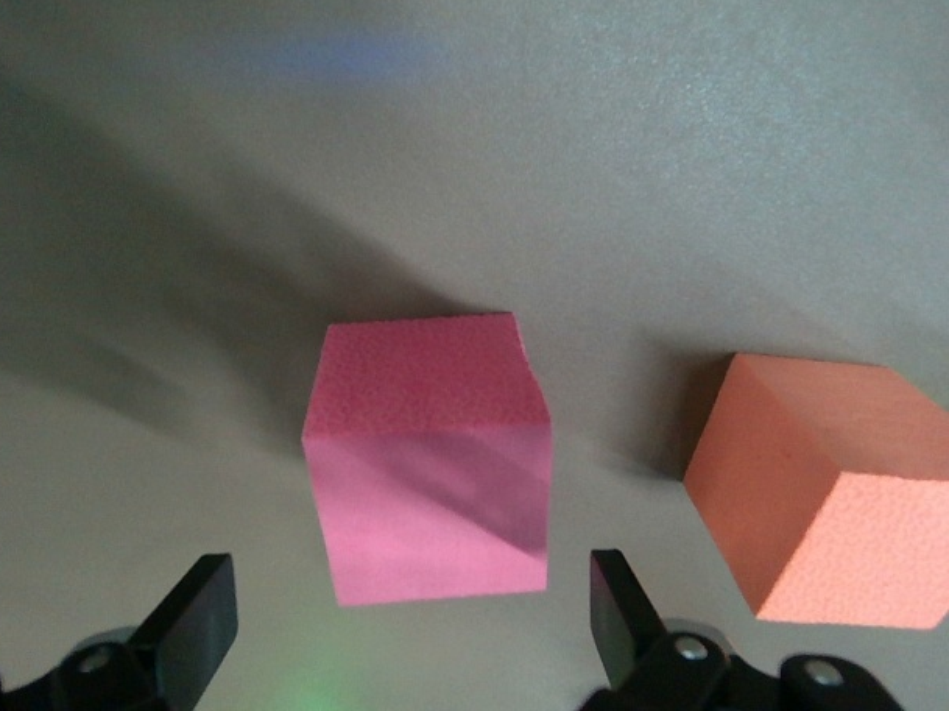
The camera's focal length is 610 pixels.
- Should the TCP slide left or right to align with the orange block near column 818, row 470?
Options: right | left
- right
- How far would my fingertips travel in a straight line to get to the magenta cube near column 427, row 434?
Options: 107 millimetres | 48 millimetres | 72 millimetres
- 48 millimetres
